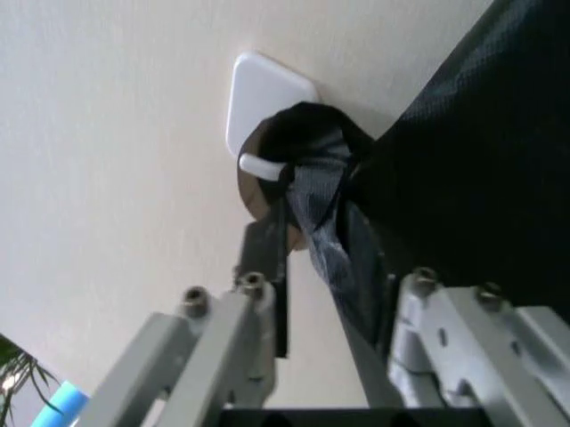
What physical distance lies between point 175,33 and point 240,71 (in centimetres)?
4.2

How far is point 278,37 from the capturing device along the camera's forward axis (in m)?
0.144

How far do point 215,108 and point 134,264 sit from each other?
0.162 m

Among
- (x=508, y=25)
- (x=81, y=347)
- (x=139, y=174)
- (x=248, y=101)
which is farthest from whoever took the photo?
(x=81, y=347)

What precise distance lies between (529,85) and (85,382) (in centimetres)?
58.5

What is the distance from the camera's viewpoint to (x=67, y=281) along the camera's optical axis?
33.2 cm

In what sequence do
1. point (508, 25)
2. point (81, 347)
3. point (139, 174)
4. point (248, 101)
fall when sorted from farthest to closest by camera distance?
point (81, 347)
point (139, 174)
point (248, 101)
point (508, 25)

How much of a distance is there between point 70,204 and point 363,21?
0.276m

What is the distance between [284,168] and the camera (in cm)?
13.5

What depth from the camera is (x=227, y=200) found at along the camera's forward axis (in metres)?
0.198

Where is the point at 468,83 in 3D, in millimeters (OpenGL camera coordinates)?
(80, 43, -123)

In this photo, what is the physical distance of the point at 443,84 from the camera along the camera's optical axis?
0.126 meters

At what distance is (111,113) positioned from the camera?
20.2cm

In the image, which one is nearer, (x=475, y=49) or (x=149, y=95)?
(x=475, y=49)

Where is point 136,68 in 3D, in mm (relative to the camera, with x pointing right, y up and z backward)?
(-91, 69, -179)

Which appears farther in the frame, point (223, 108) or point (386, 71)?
point (223, 108)

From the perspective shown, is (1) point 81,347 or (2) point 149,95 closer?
(2) point 149,95

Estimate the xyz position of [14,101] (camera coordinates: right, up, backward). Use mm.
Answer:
(-219, 70, -234)

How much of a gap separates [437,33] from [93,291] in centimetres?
36.4

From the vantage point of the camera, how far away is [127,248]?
10.35 inches

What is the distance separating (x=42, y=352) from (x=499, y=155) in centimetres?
63.2

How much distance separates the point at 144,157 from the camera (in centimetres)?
20.8

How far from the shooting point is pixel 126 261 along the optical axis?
10.71 inches
